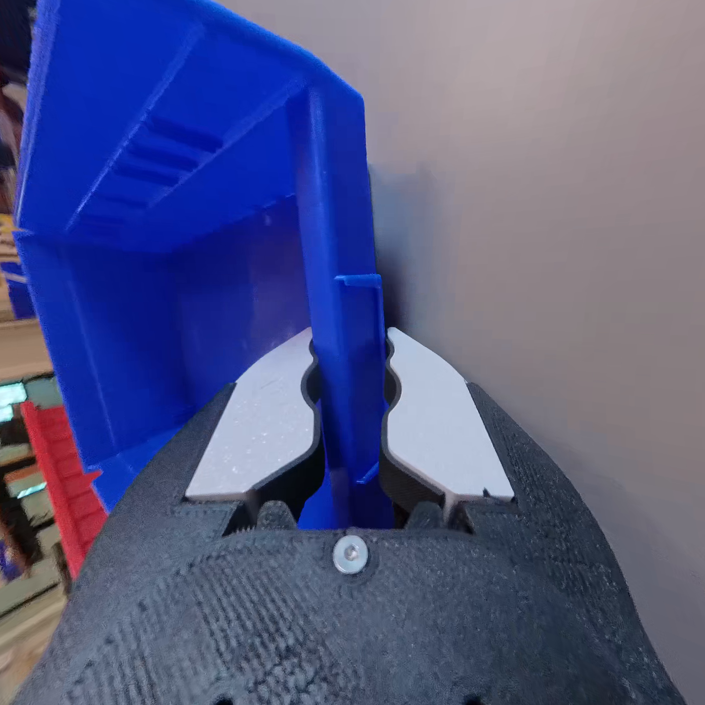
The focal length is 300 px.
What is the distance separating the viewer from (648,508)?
98 mm

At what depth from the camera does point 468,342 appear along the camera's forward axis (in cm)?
12.6

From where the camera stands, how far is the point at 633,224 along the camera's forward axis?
8.7cm

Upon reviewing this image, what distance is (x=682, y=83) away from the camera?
76 millimetres

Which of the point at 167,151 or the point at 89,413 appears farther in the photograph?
the point at 89,413

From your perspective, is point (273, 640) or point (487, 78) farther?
point (487, 78)

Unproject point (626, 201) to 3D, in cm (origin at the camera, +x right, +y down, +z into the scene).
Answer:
(8.0, -4.4, 8.7)

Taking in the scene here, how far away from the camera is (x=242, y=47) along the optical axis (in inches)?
3.09

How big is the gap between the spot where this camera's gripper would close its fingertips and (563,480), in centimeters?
9.9

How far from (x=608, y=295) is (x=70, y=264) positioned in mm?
358

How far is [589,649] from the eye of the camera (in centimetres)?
4.0

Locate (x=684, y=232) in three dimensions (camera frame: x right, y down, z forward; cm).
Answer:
(9.1, -3.3, 8.1)

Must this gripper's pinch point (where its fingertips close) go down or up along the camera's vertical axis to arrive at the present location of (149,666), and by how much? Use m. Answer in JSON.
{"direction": "down", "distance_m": 0.050}

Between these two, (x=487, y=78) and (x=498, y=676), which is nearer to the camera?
(x=498, y=676)

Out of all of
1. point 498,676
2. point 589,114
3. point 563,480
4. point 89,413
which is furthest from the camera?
point 89,413

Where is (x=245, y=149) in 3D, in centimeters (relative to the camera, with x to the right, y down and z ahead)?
(-4.4, -8.4, 12.2)

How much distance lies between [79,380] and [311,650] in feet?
1.06

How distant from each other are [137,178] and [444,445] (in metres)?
0.19

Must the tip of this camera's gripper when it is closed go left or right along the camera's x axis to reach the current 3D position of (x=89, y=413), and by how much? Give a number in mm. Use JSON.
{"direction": "left", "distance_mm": 238}

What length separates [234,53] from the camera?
0.08 metres

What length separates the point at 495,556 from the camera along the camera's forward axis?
50mm

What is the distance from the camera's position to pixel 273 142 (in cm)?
11.7

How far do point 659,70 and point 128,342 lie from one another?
1.204 ft

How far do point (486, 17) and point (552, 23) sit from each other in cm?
2.2

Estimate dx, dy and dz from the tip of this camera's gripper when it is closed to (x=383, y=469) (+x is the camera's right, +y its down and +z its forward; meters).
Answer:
(0.008, 0.038, -0.070)

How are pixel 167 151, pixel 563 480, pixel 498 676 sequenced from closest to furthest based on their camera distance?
pixel 498 676 → pixel 563 480 → pixel 167 151

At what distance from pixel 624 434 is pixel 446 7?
161mm
